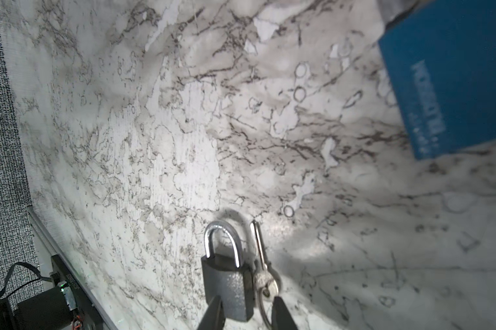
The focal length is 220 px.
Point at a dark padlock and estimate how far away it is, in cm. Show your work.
Position in the image: (226, 272)
Edges: (221, 221), (232, 319)
Apparent size = √((232 - 221)² + (319 - 221)²) = 99 px
True size ≈ 5.2 cm
Depth = focal length · true size / apparent size = 220 · 5.2 / 99 = 11.6 cm
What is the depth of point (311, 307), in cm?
10.1
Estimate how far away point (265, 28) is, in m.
0.092
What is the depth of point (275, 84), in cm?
9.3
